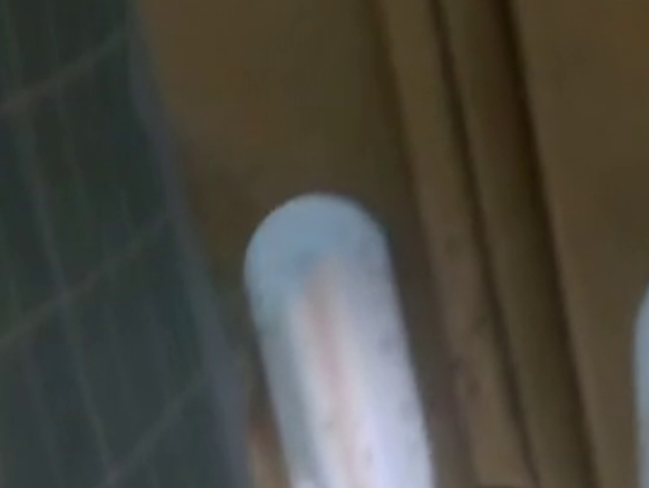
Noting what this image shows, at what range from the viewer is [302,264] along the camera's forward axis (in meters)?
0.148

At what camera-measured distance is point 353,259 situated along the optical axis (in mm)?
148

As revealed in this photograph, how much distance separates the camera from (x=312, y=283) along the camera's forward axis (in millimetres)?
148

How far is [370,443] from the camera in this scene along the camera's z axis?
15.3 cm

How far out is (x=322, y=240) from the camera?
148 mm

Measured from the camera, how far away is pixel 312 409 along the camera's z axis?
153 mm

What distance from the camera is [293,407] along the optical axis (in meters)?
0.154
